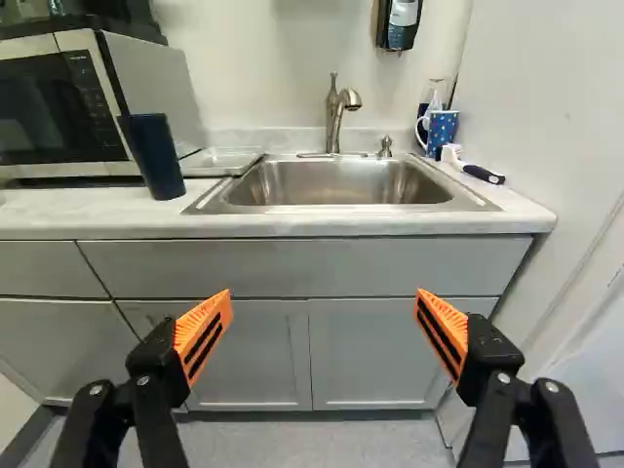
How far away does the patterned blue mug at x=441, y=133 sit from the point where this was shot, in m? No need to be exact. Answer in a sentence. Looking through the camera, the patterned blue mug at x=441, y=133 is about 0.77 m away.
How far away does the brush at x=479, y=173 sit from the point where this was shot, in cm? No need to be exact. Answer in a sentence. From the lens, the brush at x=479, y=173 is about 62 cm away.
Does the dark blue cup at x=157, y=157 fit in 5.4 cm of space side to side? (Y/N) N
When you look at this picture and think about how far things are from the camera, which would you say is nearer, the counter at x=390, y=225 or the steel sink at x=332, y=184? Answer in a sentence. In the comparison between the counter at x=390, y=225 and the steel sink at x=332, y=184, the closer to the camera is the counter.
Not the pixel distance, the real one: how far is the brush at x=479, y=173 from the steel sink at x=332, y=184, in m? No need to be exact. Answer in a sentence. The distance from the brush at x=479, y=173 to the steel sink at x=332, y=184 is 0.46 m.
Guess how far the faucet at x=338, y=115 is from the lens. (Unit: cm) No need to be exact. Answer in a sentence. Measured from the camera, the faucet at x=338, y=115 is 74 cm away.
